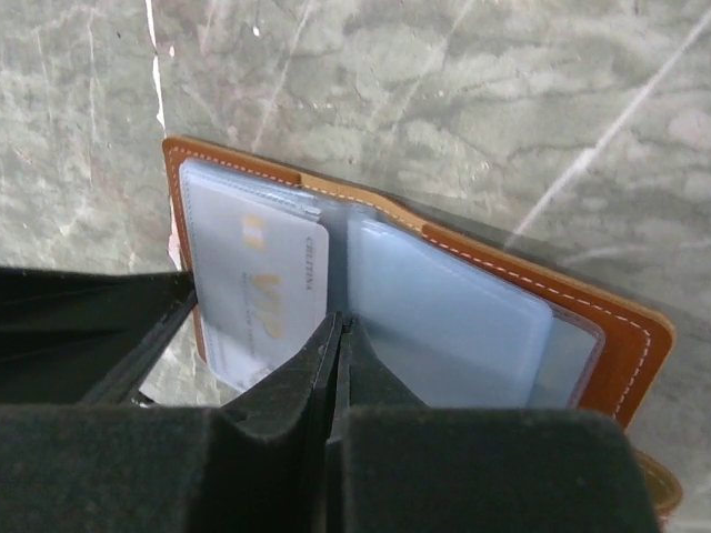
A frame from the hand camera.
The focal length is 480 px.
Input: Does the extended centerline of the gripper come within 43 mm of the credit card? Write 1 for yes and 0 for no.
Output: 1
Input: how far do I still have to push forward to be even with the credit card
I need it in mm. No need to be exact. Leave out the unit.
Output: 20
